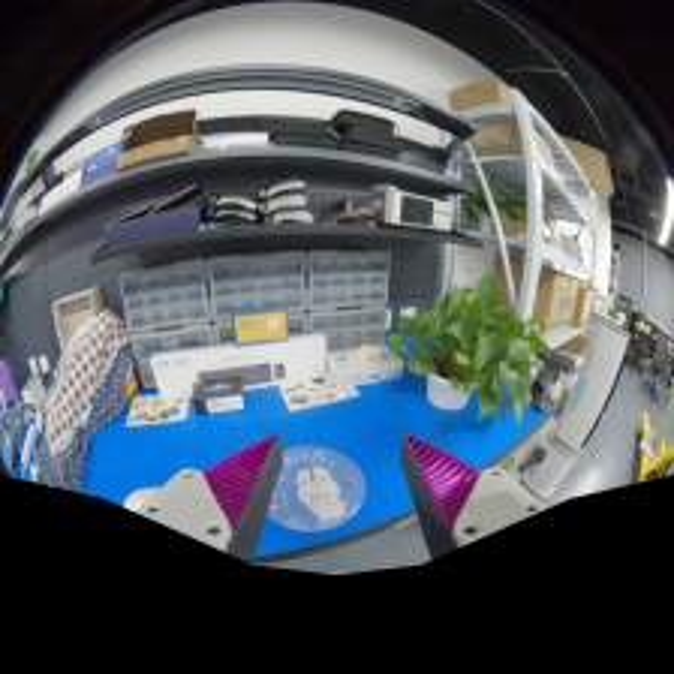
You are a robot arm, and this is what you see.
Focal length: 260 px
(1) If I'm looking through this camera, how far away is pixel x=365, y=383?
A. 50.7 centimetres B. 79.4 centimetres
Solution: B. 79.4 centimetres
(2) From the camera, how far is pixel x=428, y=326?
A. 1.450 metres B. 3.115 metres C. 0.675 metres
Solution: C. 0.675 metres
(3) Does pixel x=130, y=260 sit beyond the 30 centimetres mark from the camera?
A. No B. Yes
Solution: B. Yes
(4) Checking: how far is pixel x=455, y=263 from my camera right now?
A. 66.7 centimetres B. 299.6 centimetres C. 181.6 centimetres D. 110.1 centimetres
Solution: D. 110.1 centimetres
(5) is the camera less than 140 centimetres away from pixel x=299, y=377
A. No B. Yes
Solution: B. Yes
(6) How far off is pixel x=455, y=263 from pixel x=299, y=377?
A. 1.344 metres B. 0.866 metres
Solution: B. 0.866 metres
